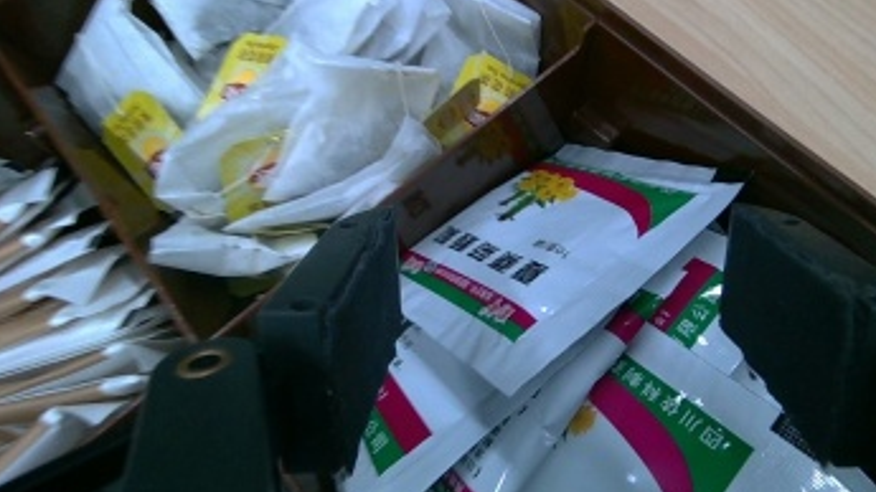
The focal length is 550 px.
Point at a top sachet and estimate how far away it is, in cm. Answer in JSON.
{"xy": [554, 262], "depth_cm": 13.7}
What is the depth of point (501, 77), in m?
0.17
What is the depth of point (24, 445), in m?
0.11
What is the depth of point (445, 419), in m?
0.12
